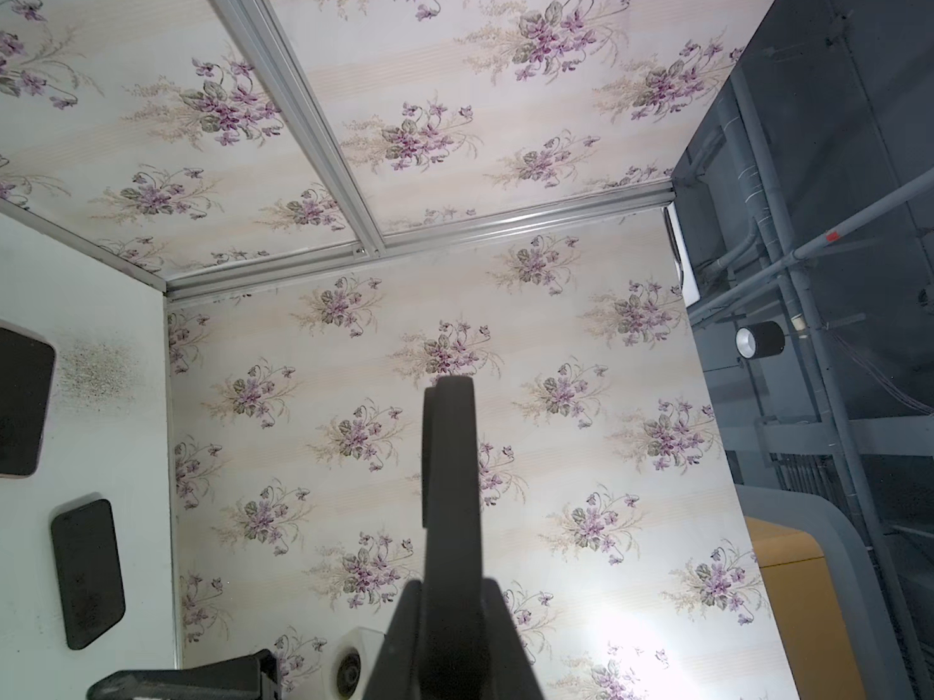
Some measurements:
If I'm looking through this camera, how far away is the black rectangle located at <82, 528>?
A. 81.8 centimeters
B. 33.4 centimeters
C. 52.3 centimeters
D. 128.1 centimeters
C
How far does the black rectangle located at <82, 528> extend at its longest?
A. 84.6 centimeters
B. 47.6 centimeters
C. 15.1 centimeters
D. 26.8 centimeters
C
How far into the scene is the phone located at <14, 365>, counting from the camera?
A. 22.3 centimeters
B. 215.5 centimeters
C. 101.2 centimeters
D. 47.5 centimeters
D
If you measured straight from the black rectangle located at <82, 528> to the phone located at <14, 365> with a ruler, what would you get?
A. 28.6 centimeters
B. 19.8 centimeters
B
